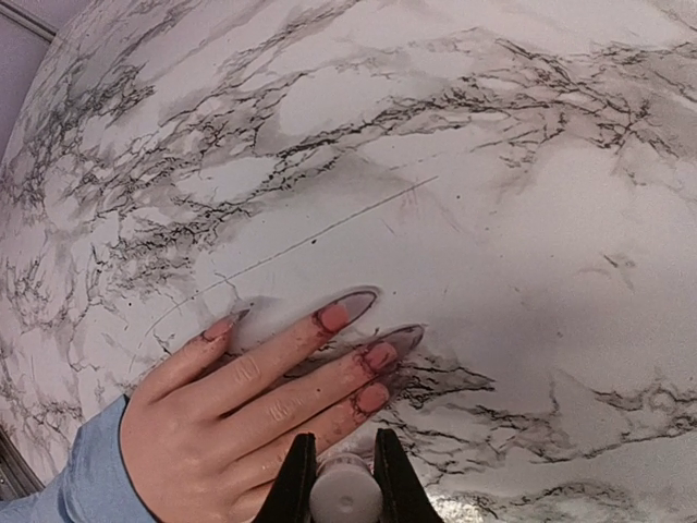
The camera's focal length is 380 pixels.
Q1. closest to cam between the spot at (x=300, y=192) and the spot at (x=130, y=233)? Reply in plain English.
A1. Measured from the camera, the closer of the spot at (x=300, y=192) and the spot at (x=130, y=233) is the spot at (x=300, y=192).

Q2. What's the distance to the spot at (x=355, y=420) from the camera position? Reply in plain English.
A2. Along the camera's viewing axis, the spot at (x=355, y=420) is 134 mm out.

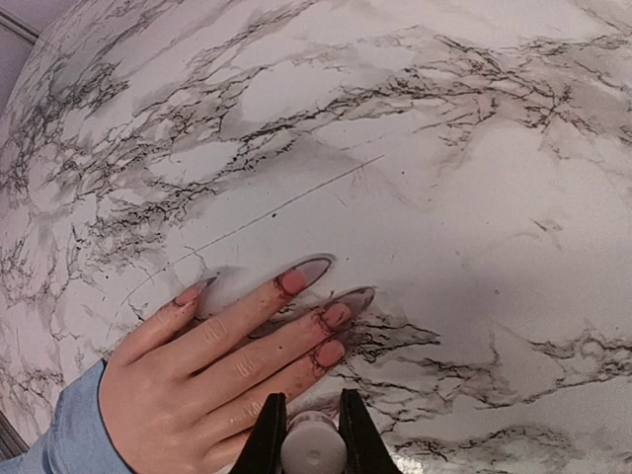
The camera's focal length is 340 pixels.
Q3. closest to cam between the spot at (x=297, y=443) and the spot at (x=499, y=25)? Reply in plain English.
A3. Measured from the camera, the closer of the spot at (x=297, y=443) and the spot at (x=499, y=25) is the spot at (x=297, y=443).

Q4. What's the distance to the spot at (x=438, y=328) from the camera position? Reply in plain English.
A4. Along the camera's viewing axis, the spot at (x=438, y=328) is 130 mm out.

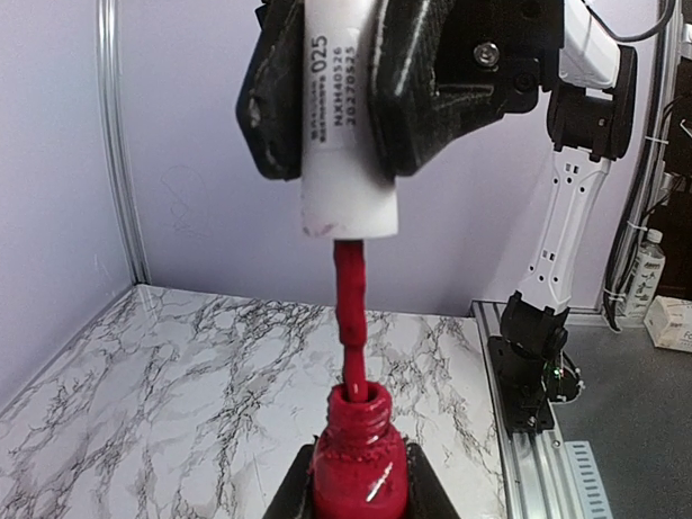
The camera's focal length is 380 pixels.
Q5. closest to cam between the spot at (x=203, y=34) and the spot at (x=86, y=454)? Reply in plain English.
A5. Measured from the camera, the closer of the spot at (x=203, y=34) and the spot at (x=86, y=454) is the spot at (x=86, y=454).

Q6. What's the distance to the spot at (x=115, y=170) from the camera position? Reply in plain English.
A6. Along the camera's viewing axis, the spot at (x=115, y=170) is 675 mm out.

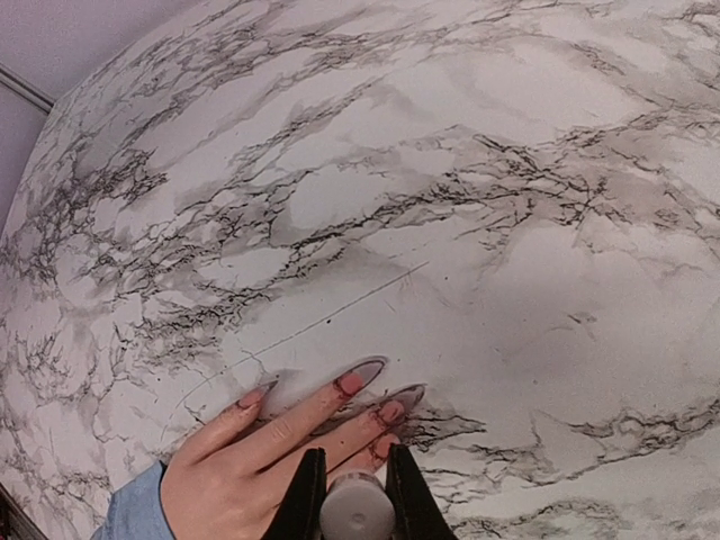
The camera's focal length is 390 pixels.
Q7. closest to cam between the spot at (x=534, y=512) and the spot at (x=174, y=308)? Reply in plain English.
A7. Measured from the camera, the closer of the spot at (x=534, y=512) and the spot at (x=174, y=308) is the spot at (x=534, y=512).

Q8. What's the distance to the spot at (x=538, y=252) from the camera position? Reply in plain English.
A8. Along the camera's viewing axis, the spot at (x=538, y=252) is 175 mm out.

